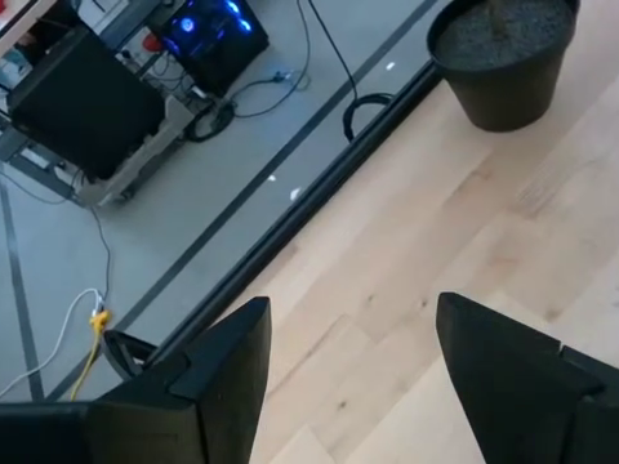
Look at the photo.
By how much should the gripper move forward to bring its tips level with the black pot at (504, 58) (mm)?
286

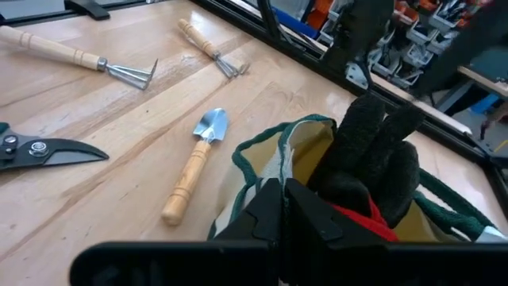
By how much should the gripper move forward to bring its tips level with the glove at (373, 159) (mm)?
40

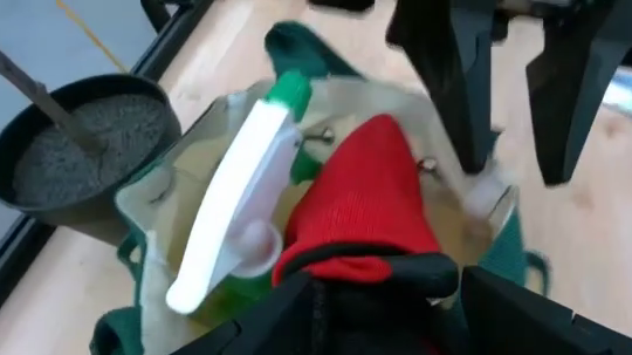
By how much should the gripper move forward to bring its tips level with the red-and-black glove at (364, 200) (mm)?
20

